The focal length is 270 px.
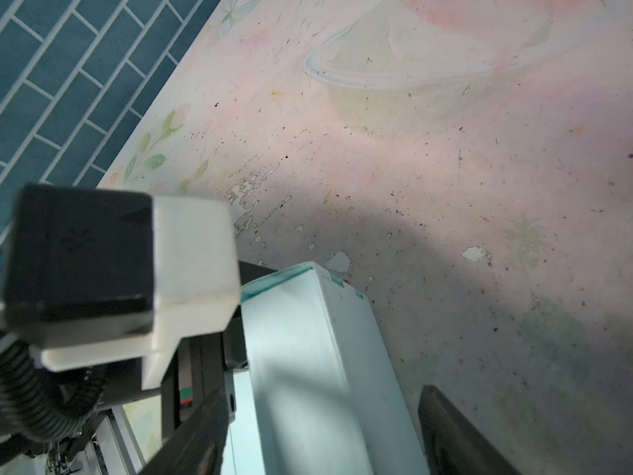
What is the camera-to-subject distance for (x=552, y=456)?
13.7cm

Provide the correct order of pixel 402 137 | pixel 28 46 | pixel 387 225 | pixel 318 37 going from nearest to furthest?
pixel 387 225 → pixel 402 137 → pixel 318 37 → pixel 28 46

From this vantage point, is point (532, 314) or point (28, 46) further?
point (28, 46)

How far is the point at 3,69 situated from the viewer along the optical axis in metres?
0.411

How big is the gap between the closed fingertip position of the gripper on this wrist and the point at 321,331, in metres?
0.023

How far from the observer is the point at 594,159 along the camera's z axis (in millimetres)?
176

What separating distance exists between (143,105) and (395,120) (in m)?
0.532

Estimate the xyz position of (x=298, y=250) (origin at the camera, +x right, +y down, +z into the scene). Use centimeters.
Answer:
(-1.7, 1.3, 25.2)

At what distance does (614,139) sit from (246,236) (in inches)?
11.71

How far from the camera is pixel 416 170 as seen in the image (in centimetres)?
22.8

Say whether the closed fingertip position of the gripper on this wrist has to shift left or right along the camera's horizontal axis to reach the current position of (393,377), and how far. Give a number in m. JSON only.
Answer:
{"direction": "right", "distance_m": 0.051}

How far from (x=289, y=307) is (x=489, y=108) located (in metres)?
0.224

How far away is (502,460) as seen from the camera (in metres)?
0.062

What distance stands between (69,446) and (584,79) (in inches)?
22.28

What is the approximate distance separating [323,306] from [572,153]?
204 mm

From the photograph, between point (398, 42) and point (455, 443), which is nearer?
point (455, 443)

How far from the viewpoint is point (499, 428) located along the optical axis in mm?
150

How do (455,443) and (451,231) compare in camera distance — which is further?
(451,231)

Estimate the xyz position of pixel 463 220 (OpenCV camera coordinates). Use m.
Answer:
(0.109, -0.012, 0.198)

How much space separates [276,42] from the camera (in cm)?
38.8

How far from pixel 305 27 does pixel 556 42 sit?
281 mm

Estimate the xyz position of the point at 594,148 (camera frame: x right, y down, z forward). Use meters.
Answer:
(0.185, -0.056, 0.178)

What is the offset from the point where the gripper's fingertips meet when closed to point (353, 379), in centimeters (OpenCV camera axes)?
(1.4, -0.2, 1.0)

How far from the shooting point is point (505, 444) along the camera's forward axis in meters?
0.147

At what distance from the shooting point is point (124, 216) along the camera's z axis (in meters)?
0.065

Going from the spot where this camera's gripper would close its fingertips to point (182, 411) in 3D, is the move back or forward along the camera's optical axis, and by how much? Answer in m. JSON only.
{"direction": "forward", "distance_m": 0.020}

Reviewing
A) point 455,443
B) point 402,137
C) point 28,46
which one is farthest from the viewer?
point 28,46
